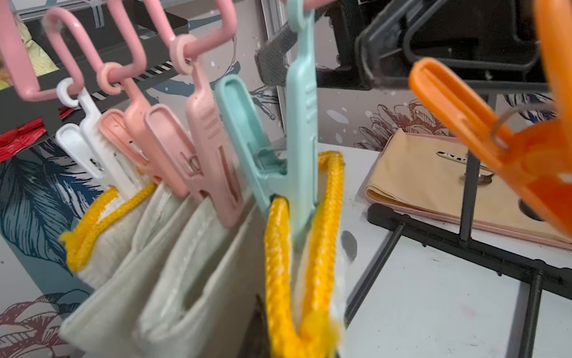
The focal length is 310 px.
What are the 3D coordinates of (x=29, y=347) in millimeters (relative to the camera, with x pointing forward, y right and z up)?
(473, -364, -218)

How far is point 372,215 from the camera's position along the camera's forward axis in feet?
1.945

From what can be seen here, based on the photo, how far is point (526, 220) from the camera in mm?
532

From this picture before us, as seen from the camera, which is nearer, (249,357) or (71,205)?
(249,357)

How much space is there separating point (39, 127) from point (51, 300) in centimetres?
31.1

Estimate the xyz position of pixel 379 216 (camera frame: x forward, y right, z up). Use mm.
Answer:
(583, 167, -58)

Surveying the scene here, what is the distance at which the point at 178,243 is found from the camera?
0.409ft

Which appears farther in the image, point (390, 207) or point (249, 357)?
point (390, 207)

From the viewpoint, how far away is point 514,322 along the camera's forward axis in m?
0.425

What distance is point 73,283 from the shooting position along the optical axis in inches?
20.14

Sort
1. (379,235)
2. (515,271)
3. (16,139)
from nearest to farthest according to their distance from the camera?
(16,139), (515,271), (379,235)

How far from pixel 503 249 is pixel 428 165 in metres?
0.236

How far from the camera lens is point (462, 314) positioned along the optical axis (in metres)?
0.444

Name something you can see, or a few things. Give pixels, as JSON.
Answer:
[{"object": "teal peg", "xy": [302, 112]}, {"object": "knitted glove", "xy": [279, 288]}]

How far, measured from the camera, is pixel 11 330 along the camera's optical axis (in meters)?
0.452

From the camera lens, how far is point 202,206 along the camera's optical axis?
0.425ft

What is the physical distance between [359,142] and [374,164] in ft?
0.508
